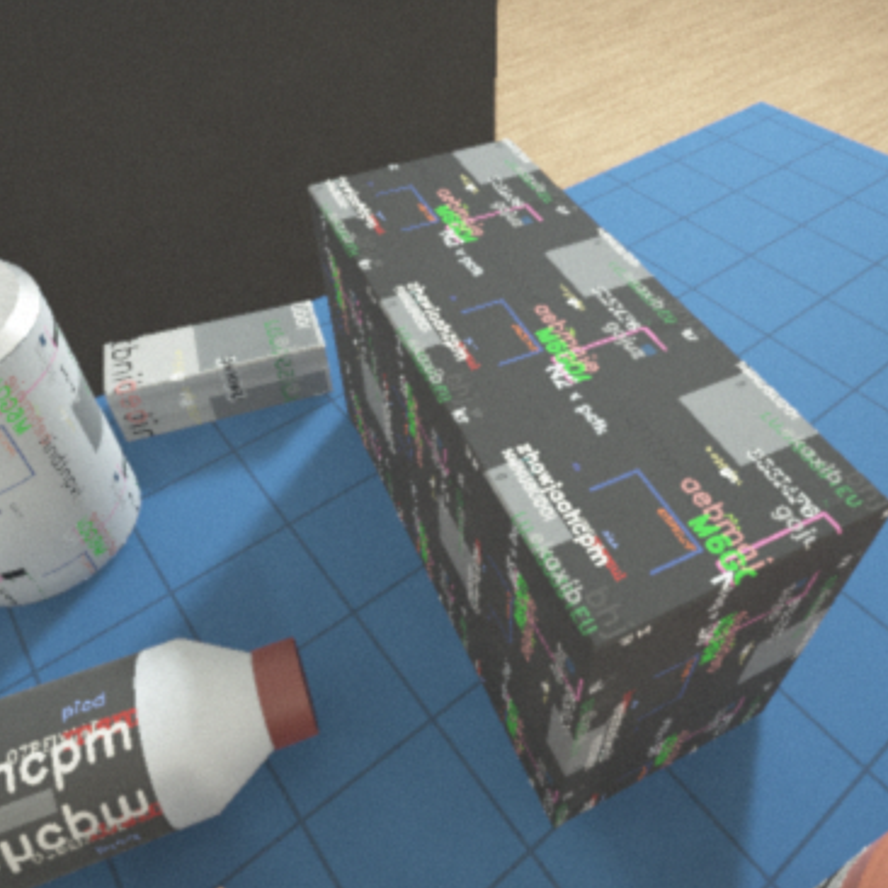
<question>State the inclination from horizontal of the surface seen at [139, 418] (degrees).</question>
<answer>90</answer>
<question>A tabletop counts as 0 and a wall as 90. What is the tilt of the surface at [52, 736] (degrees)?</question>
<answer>4</answer>
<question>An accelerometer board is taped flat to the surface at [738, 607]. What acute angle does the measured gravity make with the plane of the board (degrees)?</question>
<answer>0</answer>
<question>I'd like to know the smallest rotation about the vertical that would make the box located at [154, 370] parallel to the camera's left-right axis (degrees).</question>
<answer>18</answer>
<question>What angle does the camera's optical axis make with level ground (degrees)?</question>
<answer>49</answer>
